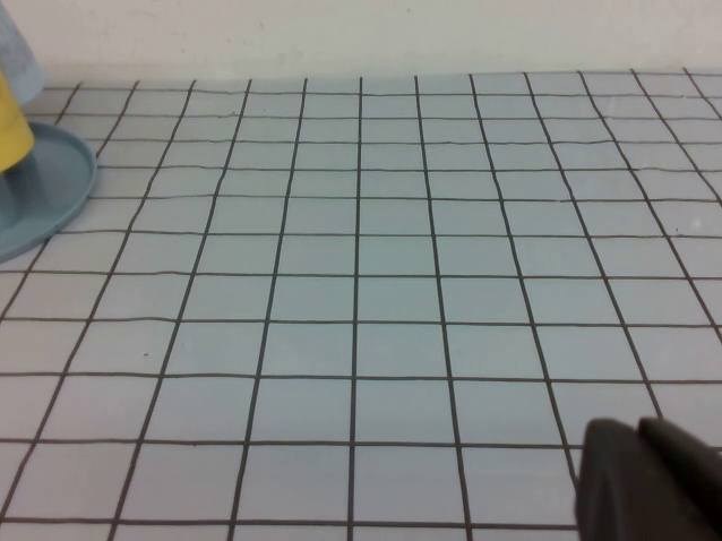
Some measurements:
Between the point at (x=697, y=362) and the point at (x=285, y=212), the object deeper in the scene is the point at (x=285, y=212).
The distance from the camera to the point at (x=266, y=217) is 40 cm.
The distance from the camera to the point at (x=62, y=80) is 52 cm.
